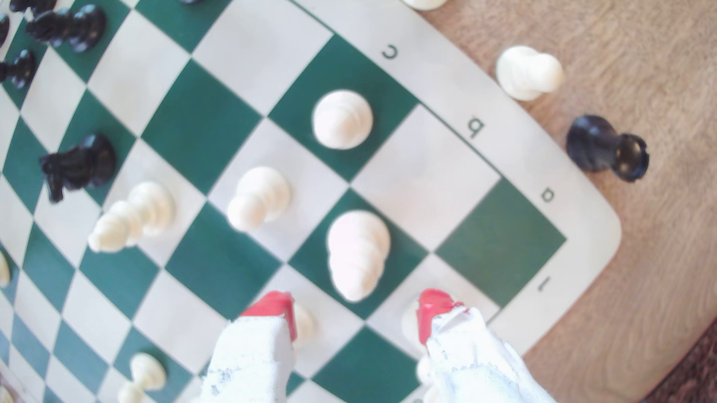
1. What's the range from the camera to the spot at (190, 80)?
14.7 cm from the camera.
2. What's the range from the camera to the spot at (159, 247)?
16.3 cm from the camera.
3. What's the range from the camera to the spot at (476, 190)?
15.6 cm from the camera.
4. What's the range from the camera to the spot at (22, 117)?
14.8 cm from the camera.
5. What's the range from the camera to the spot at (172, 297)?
16.9 cm from the camera.
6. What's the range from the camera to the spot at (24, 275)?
16.9 cm from the camera.
